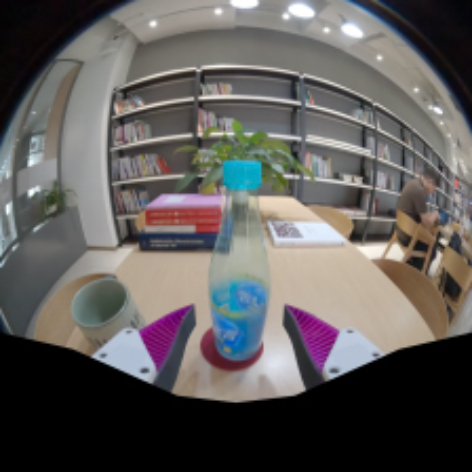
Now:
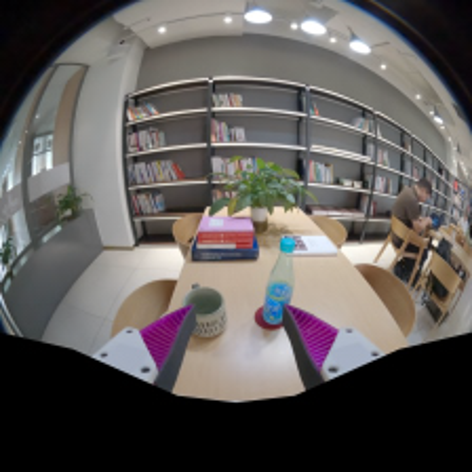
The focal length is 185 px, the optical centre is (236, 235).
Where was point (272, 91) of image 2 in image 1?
[265, 81]
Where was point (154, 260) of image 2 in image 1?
hidden
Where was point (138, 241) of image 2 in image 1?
[121, 241]
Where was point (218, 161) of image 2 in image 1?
[205, 152]
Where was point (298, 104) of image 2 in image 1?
[292, 94]
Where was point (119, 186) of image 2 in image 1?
[102, 181]
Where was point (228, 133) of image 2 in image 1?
[216, 123]
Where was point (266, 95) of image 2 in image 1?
[258, 85]
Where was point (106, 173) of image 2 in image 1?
[90, 168]
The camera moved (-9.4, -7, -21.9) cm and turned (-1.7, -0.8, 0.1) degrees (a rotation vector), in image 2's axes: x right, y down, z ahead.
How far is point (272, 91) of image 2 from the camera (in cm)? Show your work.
Same point in image 1: (265, 81)
Lens distortion: too large to triangulate
Depth by eye ≈ 172.3 cm
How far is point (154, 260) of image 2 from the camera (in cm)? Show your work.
Same point in image 1: hidden, so can't triangulate
Depth by eye ≈ 200.8 cm
